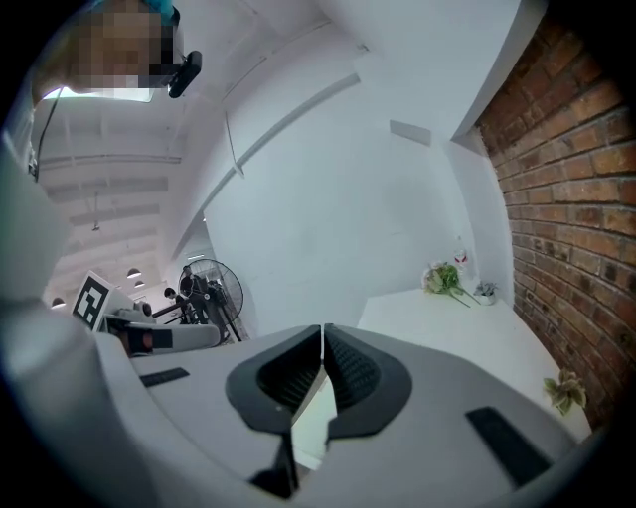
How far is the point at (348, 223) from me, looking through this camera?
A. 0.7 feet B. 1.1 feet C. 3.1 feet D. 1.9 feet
C
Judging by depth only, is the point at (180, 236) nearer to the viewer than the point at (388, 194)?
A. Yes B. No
B
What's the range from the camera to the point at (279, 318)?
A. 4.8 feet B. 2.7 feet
A
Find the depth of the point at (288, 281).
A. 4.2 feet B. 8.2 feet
A
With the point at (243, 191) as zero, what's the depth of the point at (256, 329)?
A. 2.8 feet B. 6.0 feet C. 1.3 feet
C
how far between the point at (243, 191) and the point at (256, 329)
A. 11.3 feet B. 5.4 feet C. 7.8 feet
B
